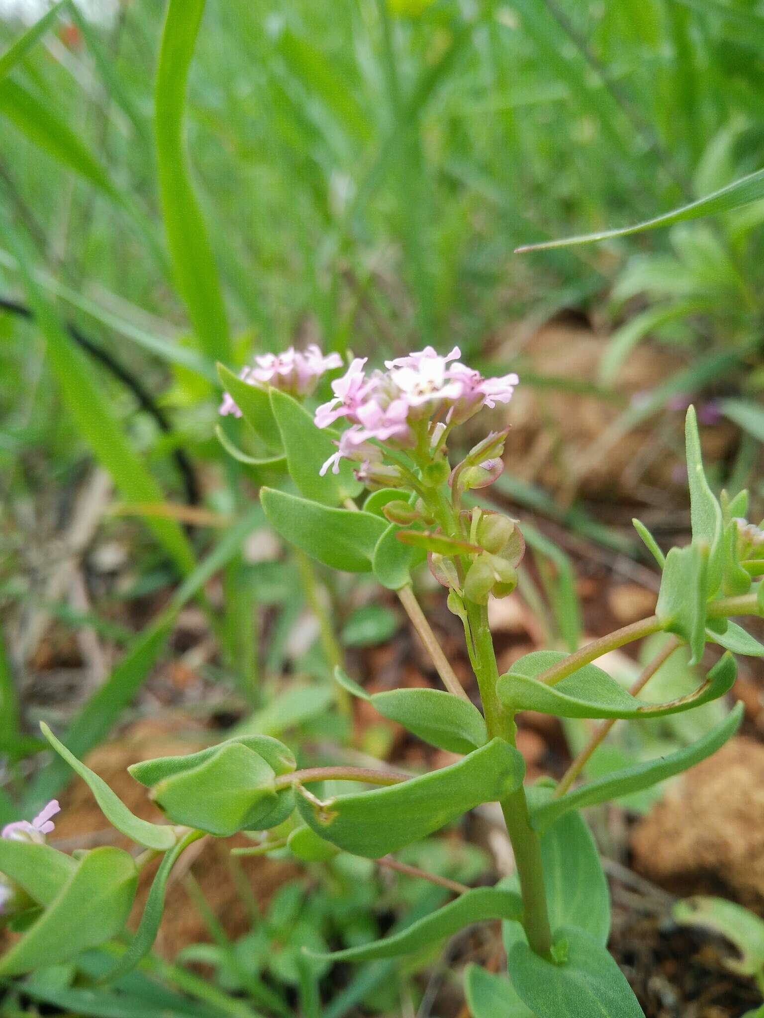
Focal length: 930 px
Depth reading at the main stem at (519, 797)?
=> Roughly 2.7 inches.
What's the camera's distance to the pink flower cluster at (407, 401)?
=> About 2.5 inches.
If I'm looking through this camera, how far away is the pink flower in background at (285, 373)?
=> The pink flower in background at (285, 373) sits about 3.4 inches away.
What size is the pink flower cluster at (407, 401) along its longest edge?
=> 0.6 inches or so.
